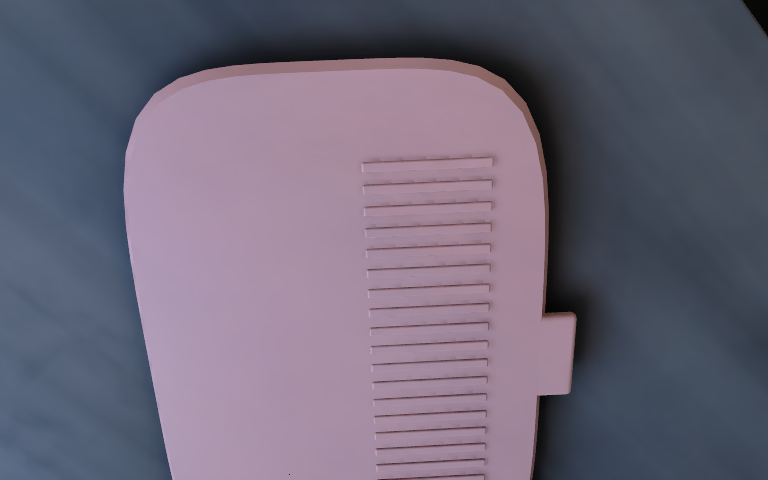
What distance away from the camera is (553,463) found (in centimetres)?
30.8

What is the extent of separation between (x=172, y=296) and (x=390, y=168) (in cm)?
9.2

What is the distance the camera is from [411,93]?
0.751 feet

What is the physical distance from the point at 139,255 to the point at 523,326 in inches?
5.63

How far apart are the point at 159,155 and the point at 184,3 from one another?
5.0cm

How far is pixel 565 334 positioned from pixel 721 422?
9.5 centimetres

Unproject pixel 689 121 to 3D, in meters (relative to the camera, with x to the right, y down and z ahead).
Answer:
(0.110, -0.043, 0.251)

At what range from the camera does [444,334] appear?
0.866 ft

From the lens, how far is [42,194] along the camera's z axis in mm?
252

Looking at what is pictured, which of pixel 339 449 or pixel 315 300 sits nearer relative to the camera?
pixel 315 300

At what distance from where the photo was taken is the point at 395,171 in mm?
239

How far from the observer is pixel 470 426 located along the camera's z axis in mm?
281

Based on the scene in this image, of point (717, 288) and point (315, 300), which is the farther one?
point (717, 288)

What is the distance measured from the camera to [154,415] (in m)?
0.290

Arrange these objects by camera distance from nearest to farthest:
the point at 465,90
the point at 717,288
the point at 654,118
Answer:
the point at 465,90, the point at 654,118, the point at 717,288

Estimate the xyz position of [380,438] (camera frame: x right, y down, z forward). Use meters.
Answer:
(-0.001, 0.080, 0.280)

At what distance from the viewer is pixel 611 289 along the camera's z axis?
0.275 m

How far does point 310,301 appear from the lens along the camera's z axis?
0.841ft

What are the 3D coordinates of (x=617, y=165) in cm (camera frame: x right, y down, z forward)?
(8.6, -2.7, 25.6)

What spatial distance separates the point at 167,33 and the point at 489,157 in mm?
115

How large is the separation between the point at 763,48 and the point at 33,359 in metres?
0.296

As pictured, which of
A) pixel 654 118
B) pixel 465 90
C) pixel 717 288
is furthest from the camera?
pixel 717 288
